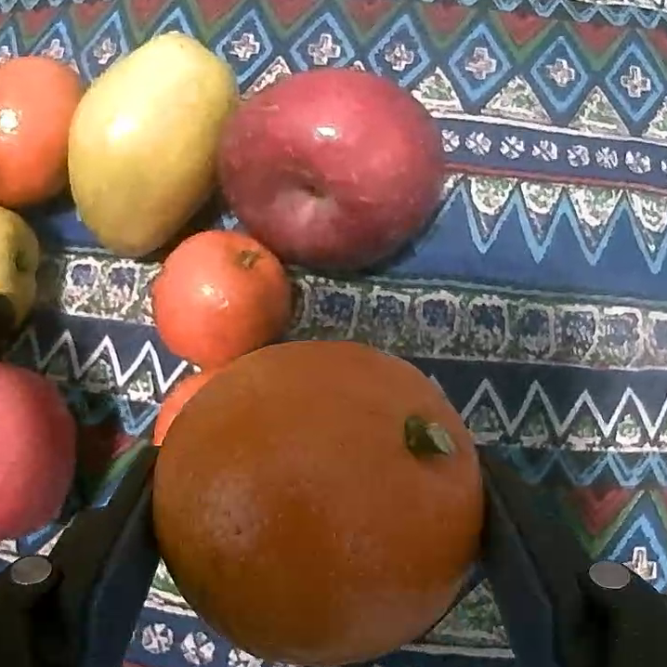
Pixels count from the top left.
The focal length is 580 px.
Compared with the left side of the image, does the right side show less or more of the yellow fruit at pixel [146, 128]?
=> less
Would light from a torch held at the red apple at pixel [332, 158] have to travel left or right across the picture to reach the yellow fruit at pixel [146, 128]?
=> left
